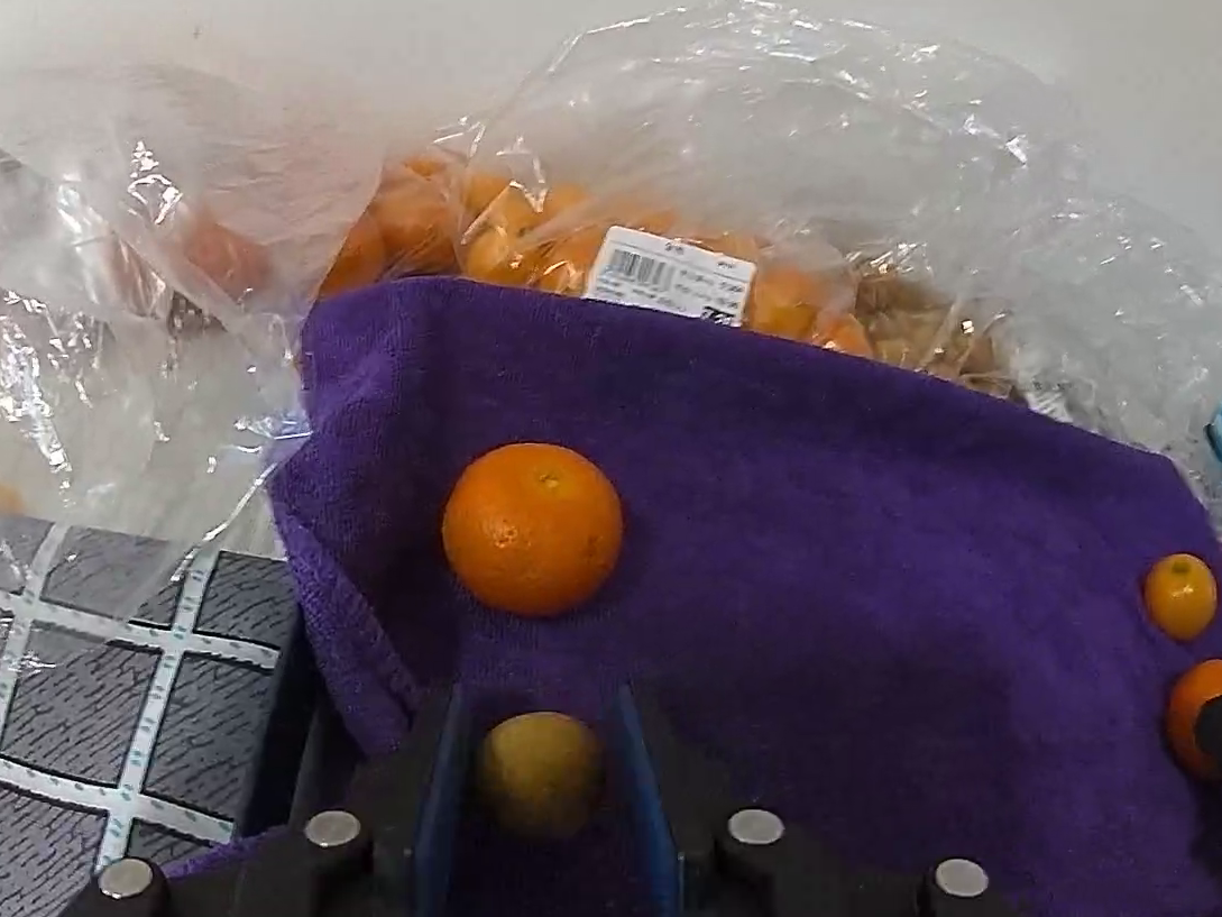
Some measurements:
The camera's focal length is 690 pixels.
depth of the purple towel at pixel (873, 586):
18cm
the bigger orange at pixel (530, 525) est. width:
4cm
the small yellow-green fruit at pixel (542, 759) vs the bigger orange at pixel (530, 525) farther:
the bigger orange
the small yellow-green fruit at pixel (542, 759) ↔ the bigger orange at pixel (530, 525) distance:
5cm
